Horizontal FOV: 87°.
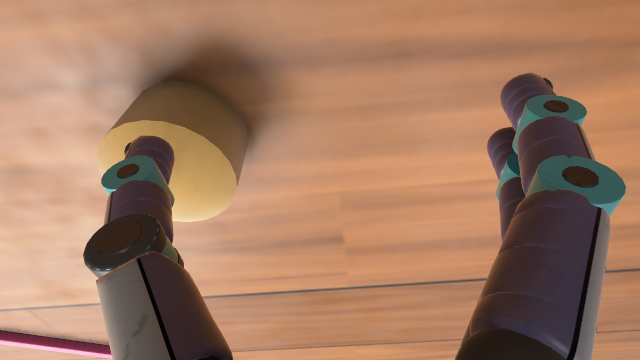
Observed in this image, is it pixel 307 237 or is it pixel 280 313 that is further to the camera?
pixel 280 313

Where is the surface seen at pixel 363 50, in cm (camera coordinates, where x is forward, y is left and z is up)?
(17.4, -2.2, 6.7)

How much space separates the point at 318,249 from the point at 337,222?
0.122ft

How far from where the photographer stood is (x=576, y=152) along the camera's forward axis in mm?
72

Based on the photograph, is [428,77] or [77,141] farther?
[77,141]

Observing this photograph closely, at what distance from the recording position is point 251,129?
0.205m

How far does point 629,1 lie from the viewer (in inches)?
6.26

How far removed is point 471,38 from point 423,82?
3.0 centimetres

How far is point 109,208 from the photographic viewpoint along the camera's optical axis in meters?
0.090

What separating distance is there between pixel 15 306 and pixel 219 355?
1.374 ft

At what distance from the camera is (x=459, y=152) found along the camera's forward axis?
0.218m

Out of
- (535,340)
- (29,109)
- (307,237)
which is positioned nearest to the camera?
(535,340)

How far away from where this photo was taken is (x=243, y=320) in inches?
14.48

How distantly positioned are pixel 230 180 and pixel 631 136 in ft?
0.803

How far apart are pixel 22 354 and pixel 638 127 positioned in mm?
658

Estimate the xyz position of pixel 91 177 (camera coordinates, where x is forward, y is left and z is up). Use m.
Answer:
(0.230, 0.155, 0.002)

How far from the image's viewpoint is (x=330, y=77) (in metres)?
0.183

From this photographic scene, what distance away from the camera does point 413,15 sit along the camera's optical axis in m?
0.163

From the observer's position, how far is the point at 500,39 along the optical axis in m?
0.170

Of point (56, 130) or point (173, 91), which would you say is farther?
point (56, 130)

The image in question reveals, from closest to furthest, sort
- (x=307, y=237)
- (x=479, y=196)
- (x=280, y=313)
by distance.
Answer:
(x=479, y=196), (x=307, y=237), (x=280, y=313)

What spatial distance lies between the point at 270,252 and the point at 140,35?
0.607 ft

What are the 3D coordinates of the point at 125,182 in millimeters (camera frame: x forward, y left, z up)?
(96, 55, -1)
